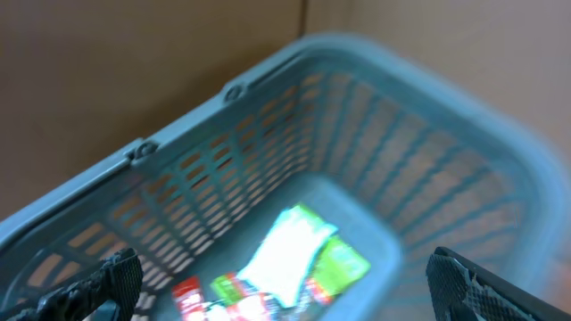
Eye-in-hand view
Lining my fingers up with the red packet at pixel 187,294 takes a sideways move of 13.8 centimetres left.
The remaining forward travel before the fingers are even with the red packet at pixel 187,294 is 21.0 centimetres.
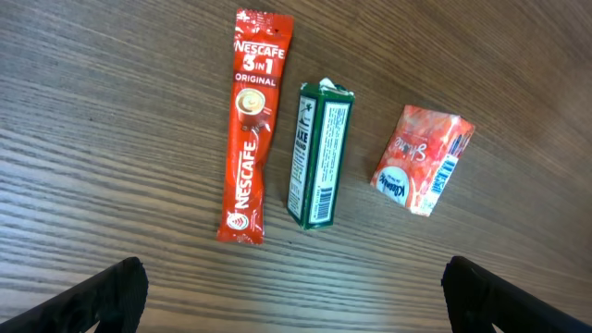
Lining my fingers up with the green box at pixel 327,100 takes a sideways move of 1.9 centimetres right.
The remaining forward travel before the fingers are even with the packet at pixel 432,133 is 13.2 centimetres.
